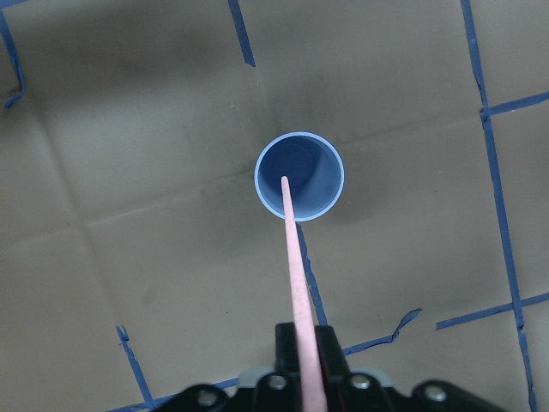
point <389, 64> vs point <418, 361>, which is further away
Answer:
Point <418, 361>
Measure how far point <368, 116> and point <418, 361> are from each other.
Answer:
Roughly 315 millimeters
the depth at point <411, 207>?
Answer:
Roughly 465 millimeters
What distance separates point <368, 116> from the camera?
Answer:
Roughly 443 millimeters
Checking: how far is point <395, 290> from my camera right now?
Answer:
Roughly 484 millimeters
